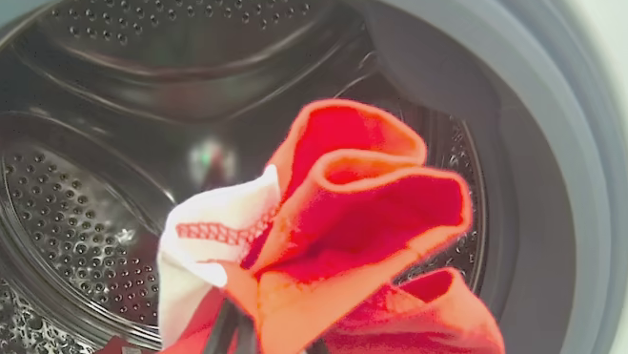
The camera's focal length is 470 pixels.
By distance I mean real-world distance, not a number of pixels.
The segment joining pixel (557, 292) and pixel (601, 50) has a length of 10 centimetres.
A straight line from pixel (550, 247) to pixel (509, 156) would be 4 centimetres long.
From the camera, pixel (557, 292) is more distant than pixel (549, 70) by 3 centimetres.
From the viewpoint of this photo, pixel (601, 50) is 18 centimetres away.
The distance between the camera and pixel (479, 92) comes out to 19 centimetres.
